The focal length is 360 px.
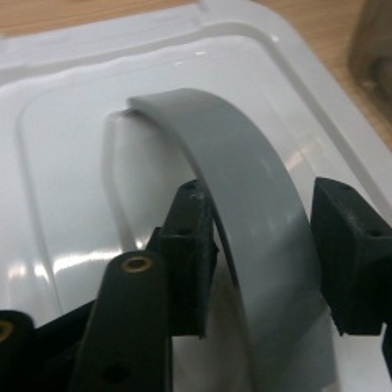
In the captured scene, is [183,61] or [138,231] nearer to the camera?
[138,231]

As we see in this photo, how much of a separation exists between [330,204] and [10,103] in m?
0.143

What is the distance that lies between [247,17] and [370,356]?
0.575 ft

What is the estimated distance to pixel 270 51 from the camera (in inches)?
7.15

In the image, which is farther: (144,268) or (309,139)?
(309,139)

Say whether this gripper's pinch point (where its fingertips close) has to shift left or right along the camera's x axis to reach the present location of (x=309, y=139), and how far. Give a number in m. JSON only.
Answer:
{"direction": "right", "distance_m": 0.031}

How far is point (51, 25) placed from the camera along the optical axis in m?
0.185

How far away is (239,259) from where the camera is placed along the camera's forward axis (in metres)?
0.081

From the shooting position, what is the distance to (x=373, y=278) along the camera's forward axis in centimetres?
7.2

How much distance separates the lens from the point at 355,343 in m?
0.099

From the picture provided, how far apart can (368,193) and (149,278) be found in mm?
114

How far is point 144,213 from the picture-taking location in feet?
0.434

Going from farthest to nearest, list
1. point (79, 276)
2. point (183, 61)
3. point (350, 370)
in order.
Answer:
point (183, 61) → point (79, 276) → point (350, 370)

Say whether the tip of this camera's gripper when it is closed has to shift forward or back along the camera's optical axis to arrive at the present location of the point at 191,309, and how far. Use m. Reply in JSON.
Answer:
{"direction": "back", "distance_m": 0.036}

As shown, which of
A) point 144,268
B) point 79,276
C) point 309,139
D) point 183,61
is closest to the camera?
point 144,268

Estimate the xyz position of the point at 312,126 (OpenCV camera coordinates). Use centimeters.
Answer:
(5.4, -3.2, 16.0)

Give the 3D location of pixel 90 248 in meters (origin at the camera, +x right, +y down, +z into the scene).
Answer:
(-0.038, 0.019, 0.132)

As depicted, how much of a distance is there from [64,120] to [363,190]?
132 millimetres

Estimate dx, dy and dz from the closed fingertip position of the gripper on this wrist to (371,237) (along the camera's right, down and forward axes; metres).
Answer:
(0.015, 0.001, -0.042)

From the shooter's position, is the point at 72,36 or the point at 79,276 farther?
the point at 72,36

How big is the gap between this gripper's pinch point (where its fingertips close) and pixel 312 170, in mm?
51

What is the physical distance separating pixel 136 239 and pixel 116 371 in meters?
0.075

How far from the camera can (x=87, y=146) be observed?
0.152m

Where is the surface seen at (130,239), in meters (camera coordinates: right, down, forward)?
(-0.023, 0.015, 0.129)

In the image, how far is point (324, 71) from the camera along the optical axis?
0.176m

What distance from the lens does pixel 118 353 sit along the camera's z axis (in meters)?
0.051

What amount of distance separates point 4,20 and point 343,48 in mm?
175
